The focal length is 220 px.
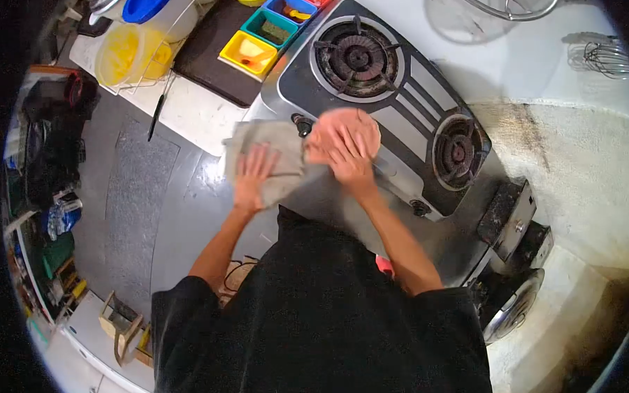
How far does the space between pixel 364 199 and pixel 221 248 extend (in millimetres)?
344

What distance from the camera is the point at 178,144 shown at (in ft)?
3.852

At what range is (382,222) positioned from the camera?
45.1cm

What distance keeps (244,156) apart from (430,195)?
0.521 m

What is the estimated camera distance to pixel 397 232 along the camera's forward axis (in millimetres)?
414

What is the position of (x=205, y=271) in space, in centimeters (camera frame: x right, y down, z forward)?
(-24.2, 16.2, 40.8)

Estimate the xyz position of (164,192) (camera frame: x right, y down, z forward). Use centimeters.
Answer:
(-106.2, -3.4, 124.0)

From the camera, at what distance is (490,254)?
0.750 m

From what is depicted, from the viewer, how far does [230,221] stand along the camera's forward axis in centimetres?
47.9

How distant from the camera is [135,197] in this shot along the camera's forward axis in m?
1.228

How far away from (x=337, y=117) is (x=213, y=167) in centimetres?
108.5

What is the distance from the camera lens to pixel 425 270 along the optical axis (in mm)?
335

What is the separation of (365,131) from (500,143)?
0.591 meters

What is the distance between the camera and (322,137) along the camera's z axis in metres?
0.463

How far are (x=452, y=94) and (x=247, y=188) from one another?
0.621 m

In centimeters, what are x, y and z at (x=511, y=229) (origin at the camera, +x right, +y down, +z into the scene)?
(80.3, 13.3, 59.2)

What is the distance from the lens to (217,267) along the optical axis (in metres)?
0.426
